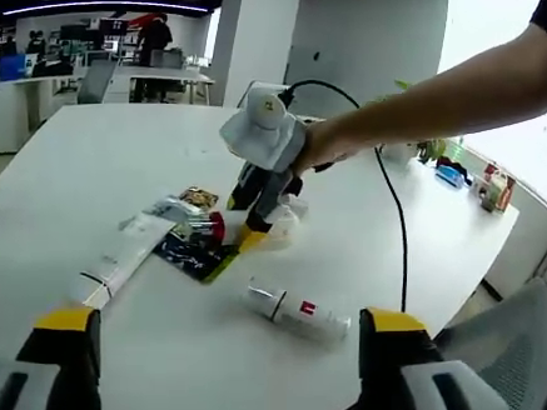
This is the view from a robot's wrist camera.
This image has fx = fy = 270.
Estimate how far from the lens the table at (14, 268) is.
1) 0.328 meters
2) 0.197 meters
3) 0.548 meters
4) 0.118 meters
2
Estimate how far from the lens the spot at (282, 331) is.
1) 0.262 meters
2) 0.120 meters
1
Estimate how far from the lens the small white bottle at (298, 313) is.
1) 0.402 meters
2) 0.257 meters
2
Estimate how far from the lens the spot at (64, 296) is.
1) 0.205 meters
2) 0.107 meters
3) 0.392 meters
1
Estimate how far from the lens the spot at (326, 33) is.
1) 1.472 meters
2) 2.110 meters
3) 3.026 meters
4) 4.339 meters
3
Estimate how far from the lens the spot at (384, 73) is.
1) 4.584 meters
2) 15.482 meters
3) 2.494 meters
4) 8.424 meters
3
